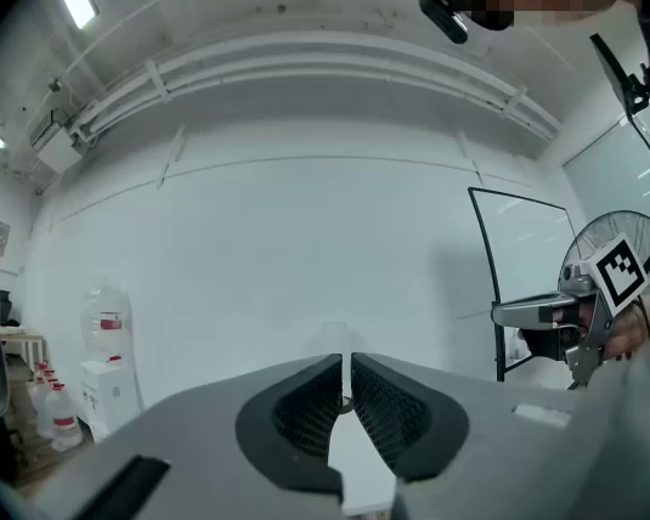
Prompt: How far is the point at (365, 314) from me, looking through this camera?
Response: 37.5 inches.

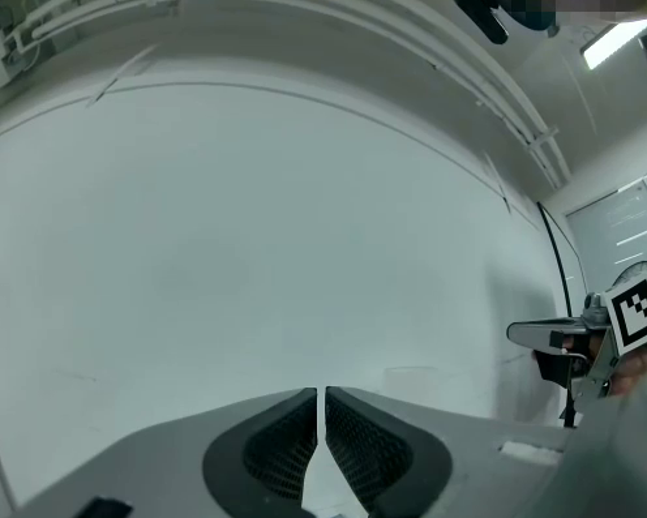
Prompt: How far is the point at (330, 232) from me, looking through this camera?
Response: 22.6 inches.

